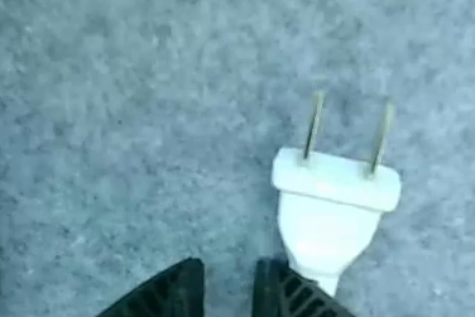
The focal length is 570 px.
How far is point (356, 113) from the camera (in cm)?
11.3
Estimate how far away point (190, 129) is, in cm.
11.6
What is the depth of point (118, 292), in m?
0.126
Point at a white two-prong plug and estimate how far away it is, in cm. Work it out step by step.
Pixel: (335, 198)
Opposite edges: (286, 147), (381, 213)
Size in pixels = √((381 − 286)² + (213 − 147)²) = 116 px
Real size ≈ 2.2 cm
Distance from the camera = focal length × real size / size in pixels = 570 × 2.2 / 116 = 10.8 cm
